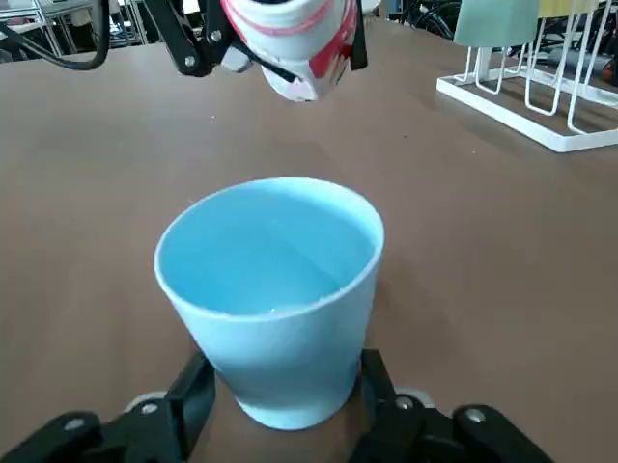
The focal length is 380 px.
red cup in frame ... 0
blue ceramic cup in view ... 1
